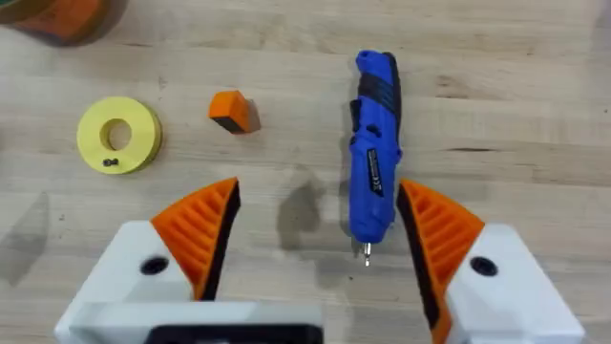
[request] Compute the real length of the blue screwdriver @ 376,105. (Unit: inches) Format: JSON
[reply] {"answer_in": 7.8}
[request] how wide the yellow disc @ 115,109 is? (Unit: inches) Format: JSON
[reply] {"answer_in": 3.6}
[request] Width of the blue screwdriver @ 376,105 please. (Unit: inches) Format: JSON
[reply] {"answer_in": 2.0}
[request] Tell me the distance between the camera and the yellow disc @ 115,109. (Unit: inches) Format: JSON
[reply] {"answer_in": 15.4}
